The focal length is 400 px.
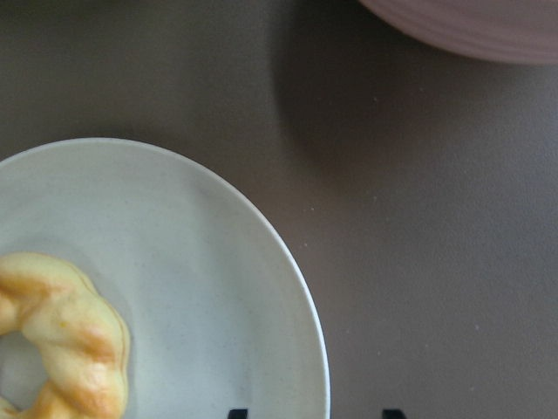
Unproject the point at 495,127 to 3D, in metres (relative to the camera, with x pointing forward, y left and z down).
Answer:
(0.171, -0.092, -0.034)

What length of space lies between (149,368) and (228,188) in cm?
9.0

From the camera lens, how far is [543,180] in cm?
16.6

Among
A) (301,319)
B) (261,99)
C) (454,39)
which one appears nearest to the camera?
(454,39)

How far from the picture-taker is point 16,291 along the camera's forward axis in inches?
6.70

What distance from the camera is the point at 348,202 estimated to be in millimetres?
177

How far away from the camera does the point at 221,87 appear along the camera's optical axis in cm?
19.1

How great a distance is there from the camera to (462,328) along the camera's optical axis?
0.544ft

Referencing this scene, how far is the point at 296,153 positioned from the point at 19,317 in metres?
0.14

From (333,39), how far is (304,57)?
1.5 centimetres

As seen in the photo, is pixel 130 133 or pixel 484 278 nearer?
pixel 484 278

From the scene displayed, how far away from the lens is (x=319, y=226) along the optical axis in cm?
17.8

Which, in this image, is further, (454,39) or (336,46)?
(336,46)

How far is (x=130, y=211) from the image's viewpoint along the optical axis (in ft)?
0.61

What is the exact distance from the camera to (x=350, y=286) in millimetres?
174

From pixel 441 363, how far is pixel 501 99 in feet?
0.37

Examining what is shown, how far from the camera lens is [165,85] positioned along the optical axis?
195 mm

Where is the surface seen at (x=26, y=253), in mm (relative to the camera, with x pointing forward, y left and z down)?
(178, 112, 20)

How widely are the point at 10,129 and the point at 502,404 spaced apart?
10.26 inches

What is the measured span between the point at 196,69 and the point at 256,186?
64 millimetres

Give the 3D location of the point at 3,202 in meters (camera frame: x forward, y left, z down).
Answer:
(0.185, 0.127, -0.003)

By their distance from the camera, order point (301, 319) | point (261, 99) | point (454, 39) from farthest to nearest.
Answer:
point (261, 99), point (301, 319), point (454, 39)

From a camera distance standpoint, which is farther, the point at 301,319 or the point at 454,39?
the point at 301,319
